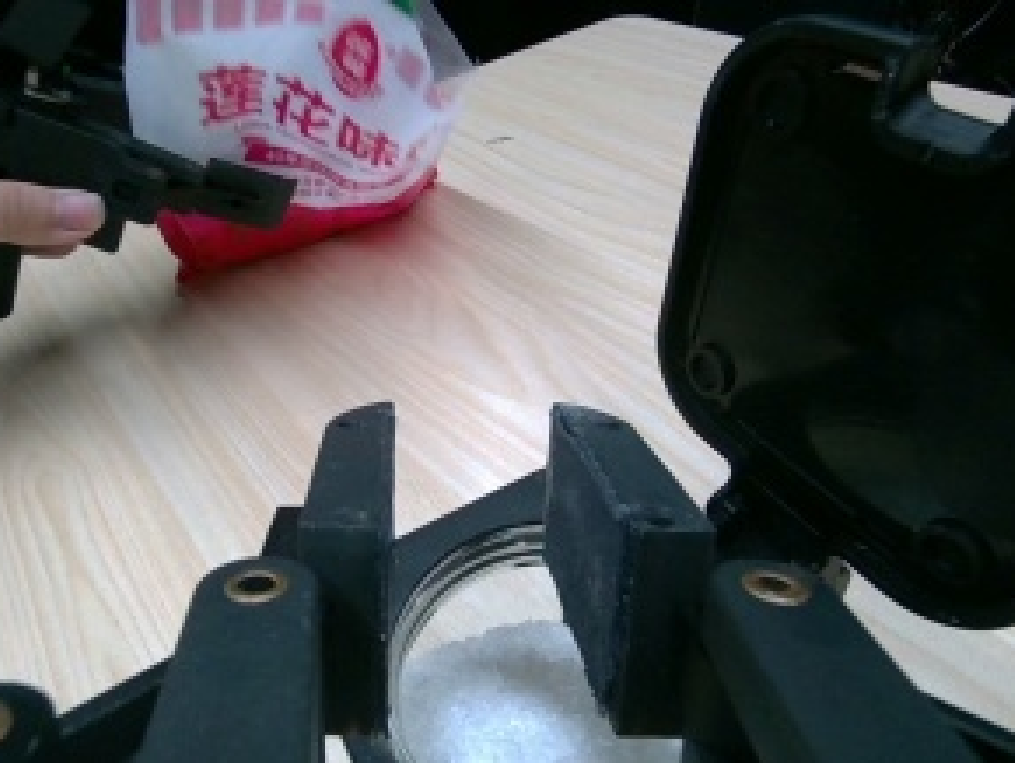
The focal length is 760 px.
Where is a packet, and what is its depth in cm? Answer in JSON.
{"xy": [302, 89], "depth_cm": 29.5}
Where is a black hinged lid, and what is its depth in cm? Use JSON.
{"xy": [908, 337], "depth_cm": 10.2}
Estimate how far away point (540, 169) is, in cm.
42.7
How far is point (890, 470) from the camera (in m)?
0.11
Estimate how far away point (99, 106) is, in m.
0.29
